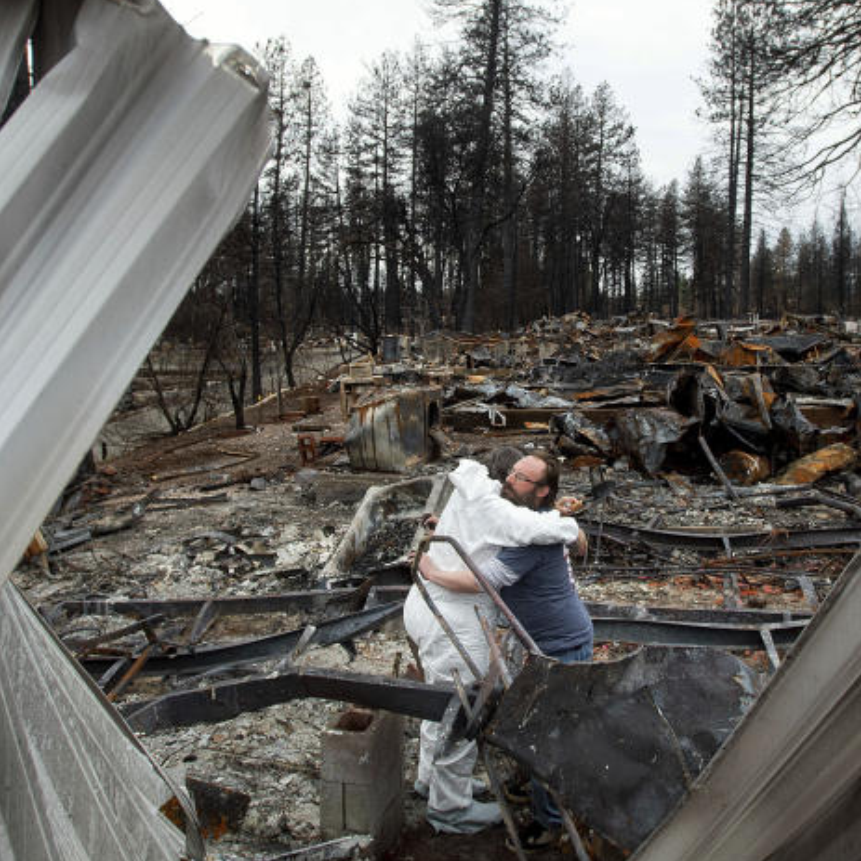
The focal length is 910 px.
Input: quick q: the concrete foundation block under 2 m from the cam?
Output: no
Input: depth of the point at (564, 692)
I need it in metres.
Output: 3.35 m
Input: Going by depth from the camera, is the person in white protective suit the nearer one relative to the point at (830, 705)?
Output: no
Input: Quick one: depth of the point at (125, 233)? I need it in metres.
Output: 1.53 m
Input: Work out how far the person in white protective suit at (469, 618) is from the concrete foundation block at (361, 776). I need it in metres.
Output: 0.80 m
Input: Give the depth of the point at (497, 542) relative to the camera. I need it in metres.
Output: 3.98 m
